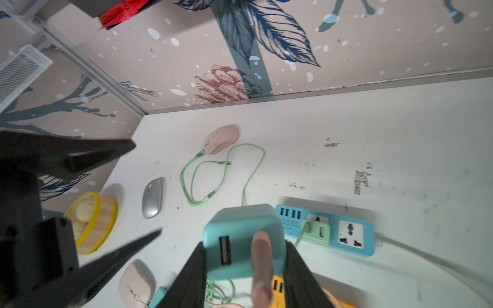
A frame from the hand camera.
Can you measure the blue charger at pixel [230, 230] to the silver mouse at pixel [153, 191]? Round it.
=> Looks like 50 centimeters.
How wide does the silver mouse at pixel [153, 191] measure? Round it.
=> About 6 centimeters.
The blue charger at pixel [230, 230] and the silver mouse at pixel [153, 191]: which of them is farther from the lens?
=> The silver mouse.
